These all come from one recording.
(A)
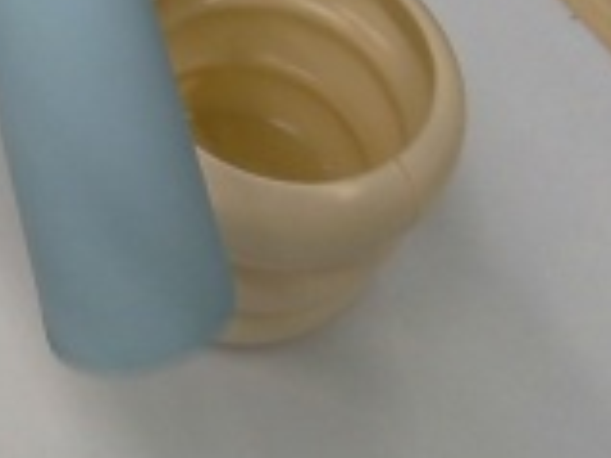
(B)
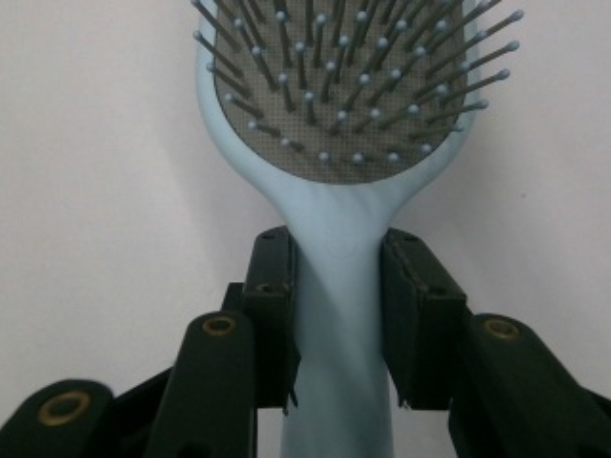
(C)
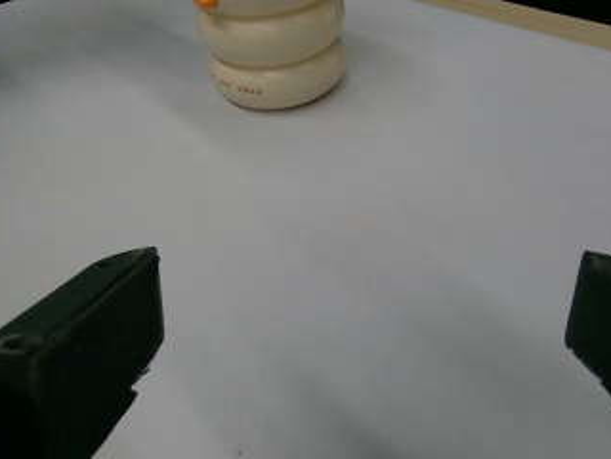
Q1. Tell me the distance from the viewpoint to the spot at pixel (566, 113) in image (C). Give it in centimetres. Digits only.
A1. 26.4

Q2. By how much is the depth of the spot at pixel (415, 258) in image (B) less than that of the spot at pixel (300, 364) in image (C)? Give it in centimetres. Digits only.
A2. 9.4

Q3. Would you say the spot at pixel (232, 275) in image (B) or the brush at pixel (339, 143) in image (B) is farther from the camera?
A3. spot at pixel (232, 275) in image (B)

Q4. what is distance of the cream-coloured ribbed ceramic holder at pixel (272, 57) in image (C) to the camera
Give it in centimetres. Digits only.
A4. 26.8

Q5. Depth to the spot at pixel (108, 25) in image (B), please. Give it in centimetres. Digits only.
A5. 15.4

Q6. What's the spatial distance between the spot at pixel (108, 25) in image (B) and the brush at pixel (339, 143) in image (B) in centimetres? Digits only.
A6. 12.1

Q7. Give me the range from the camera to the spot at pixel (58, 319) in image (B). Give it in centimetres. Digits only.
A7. 13.9

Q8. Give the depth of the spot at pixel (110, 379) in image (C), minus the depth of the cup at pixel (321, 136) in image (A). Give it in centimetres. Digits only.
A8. -21.3

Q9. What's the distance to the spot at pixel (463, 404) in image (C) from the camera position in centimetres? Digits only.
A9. 15.5

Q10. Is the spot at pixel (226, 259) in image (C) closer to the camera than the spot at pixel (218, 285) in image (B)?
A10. No.

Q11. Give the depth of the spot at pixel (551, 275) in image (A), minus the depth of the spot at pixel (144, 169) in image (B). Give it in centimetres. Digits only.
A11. 18.0

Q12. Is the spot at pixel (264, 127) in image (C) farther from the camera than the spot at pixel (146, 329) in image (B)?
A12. Yes.

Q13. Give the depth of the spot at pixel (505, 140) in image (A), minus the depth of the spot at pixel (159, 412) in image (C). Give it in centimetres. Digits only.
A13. 17.8

